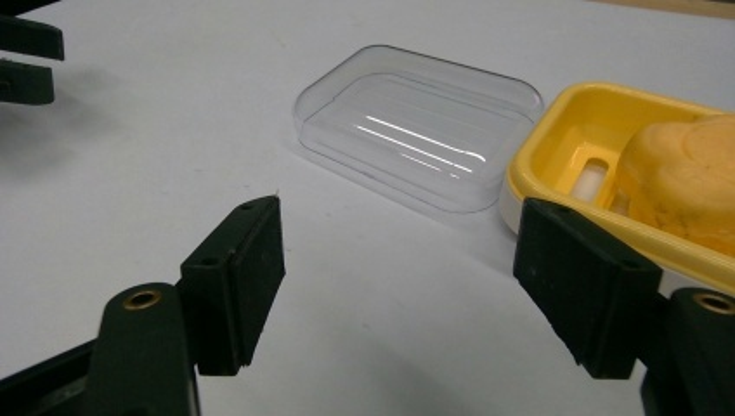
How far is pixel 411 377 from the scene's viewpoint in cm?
13.8

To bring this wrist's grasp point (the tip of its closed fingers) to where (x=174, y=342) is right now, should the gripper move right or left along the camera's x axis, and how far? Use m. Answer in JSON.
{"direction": "left", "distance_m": 0.037}

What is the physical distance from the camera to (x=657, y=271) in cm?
6.6

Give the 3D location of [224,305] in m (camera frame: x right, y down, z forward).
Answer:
(-0.026, 0.018, 0.068)

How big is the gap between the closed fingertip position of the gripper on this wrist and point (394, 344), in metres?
0.058

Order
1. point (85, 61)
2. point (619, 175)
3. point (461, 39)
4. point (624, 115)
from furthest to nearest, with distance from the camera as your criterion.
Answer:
point (85, 61)
point (461, 39)
point (624, 115)
point (619, 175)

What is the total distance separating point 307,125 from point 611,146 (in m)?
0.171

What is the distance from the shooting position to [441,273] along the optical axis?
0.541ft

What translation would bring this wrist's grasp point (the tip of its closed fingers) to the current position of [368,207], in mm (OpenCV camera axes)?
(-8, -7, 81)

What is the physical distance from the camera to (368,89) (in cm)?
26.3

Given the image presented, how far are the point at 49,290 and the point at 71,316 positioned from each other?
0.023 m

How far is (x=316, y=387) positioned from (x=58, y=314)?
0.124 m

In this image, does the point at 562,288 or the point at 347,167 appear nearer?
the point at 562,288

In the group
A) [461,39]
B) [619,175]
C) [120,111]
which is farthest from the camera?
[461,39]

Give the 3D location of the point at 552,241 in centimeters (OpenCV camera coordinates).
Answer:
(4.2, 0.8, 8.6)

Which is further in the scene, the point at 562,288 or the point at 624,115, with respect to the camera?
the point at 624,115

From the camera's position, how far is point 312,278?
0.169 metres

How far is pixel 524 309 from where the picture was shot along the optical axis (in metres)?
0.151

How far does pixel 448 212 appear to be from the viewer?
0.186 metres

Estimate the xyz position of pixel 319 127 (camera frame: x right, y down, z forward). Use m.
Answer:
(-0.030, -0.051, 0.239)

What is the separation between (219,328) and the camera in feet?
0.226

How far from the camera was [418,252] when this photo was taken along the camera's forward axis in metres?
0.173

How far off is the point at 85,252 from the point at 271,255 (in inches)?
6.13

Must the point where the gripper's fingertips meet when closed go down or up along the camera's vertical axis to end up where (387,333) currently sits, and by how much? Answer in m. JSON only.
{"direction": "down", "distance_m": 0.043}

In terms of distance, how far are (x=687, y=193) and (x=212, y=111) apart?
0.859 ft

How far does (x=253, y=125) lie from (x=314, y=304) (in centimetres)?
13.9

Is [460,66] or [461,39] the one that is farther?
[461,39]
